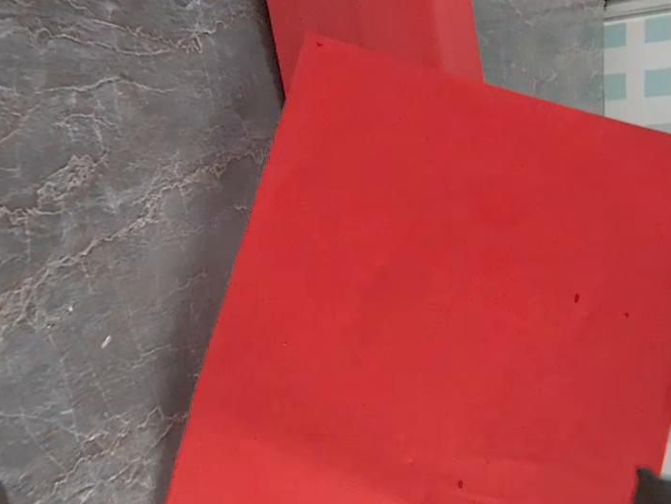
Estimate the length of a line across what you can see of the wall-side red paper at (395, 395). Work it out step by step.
Real size ≈ 14.6 cm
Edge pixels: (210, 345), (655, 467)
Size in the image = √((655 - 210)² + (467 - 345)²) = 461 px
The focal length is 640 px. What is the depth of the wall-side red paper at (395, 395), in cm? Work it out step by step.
Depth = focal length × real size / size in the image = 640 × 14.6 / 461 = 20.3 cm
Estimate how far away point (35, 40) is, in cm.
19.1
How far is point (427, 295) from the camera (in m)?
0.21
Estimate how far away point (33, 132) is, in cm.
19.0
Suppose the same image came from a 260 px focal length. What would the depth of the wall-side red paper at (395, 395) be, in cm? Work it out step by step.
Depth = focal length × real size / size in the image = 260 × 14.6 / 461 = 8.2 cm
